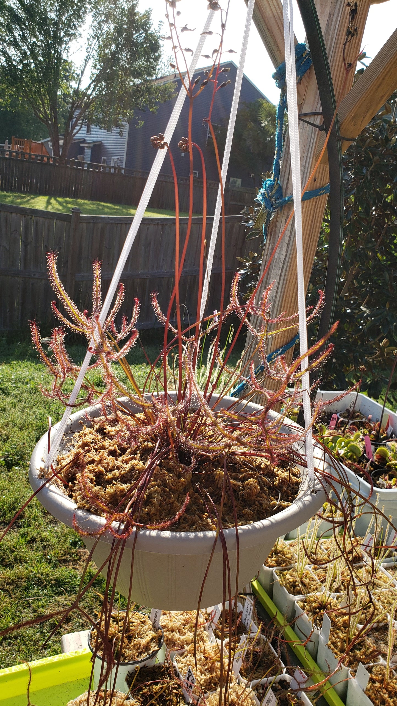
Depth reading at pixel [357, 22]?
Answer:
80 centimetres
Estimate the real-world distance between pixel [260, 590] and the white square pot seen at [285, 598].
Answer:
6 centimetres
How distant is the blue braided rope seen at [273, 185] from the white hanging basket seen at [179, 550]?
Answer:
56 centimetres
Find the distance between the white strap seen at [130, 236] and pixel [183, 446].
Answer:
20 centimetres
